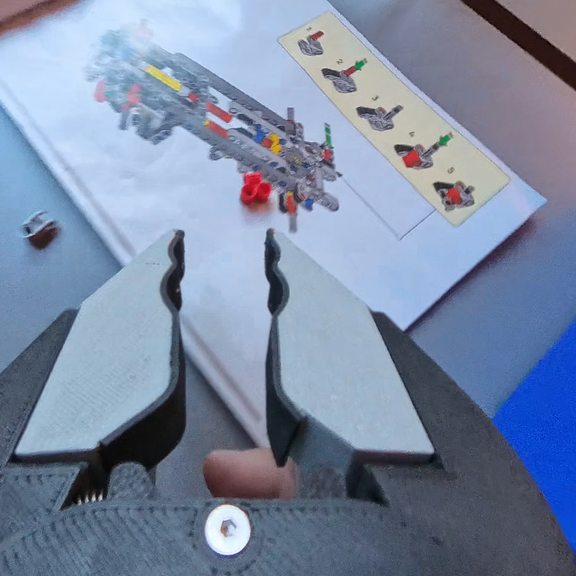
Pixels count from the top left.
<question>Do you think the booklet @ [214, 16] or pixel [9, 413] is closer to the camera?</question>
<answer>pixel [9, 413]</answer>
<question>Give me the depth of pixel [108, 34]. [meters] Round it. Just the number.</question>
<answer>0.19</answer>
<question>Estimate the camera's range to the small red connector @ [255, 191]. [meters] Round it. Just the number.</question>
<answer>0.18</answer>
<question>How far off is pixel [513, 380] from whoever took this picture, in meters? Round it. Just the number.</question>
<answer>0.20</answer>
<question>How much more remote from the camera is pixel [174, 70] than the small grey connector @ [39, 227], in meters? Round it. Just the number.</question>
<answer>0.04</answer>
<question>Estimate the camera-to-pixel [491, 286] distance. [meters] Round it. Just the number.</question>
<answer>0.21</answer>
